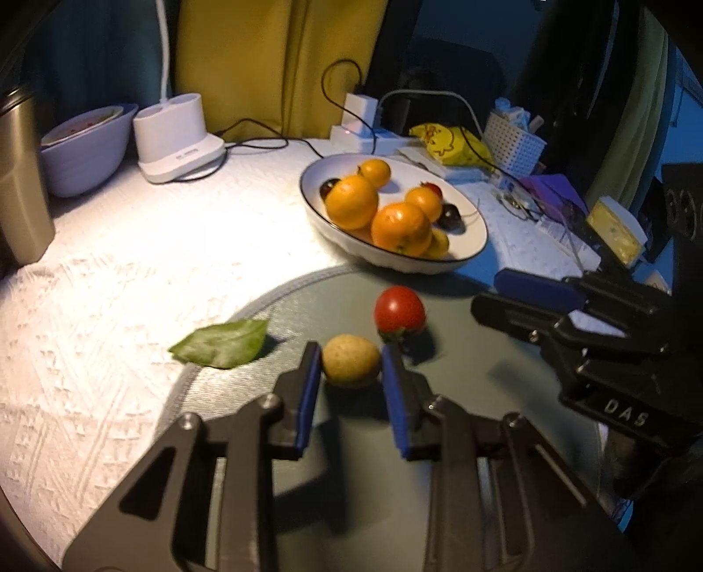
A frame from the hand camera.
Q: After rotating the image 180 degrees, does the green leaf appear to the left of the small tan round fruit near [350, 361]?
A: No.
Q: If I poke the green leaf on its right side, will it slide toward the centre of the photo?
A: No.
